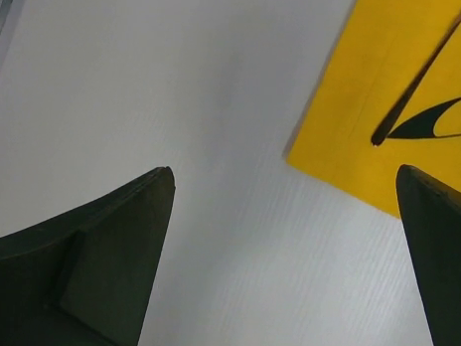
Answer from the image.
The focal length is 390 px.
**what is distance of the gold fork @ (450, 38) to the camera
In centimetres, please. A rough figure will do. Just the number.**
33

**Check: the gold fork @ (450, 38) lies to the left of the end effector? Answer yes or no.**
no

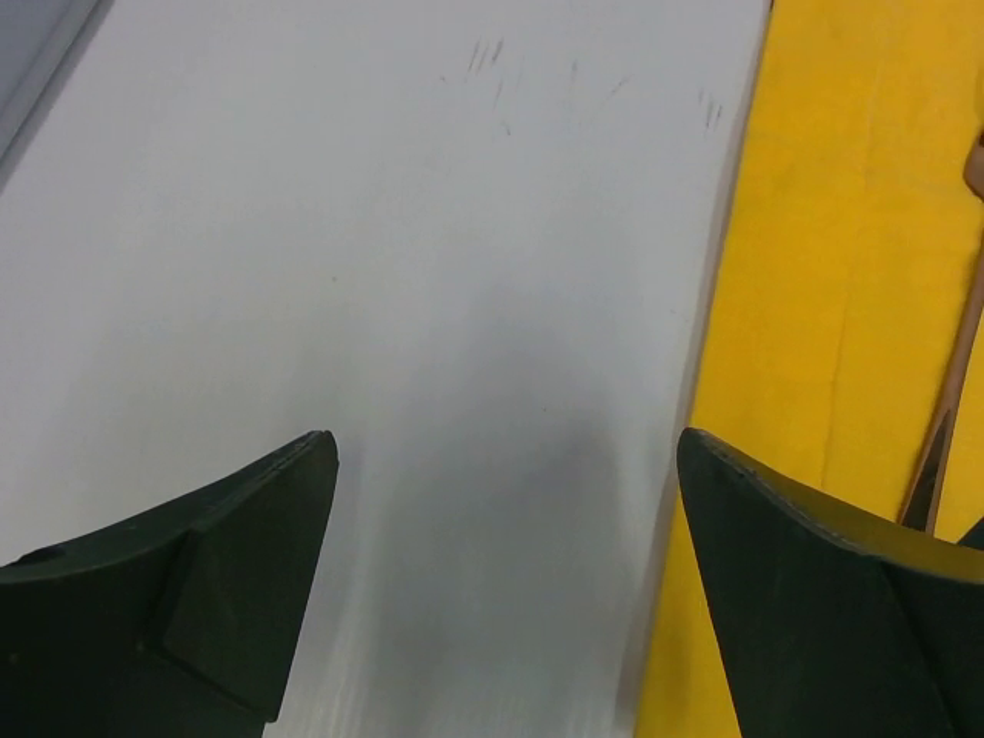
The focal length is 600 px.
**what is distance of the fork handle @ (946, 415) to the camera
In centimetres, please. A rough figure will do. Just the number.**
18

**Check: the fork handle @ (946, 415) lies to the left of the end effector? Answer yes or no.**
no

